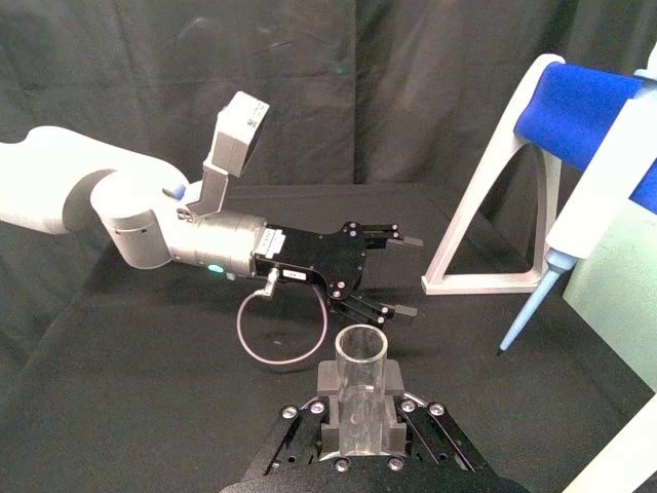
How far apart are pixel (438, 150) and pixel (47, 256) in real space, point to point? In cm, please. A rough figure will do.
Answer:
About 85 centimeters.
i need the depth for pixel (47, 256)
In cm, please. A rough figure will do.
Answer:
About 87 centimeters.
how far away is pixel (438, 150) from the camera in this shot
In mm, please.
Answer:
About 770 millimeters.
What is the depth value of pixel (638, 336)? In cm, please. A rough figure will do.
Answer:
About 75 centimeters.
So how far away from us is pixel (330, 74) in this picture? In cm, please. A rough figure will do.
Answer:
About 69 centimeters.
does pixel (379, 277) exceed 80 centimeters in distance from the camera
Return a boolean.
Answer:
False
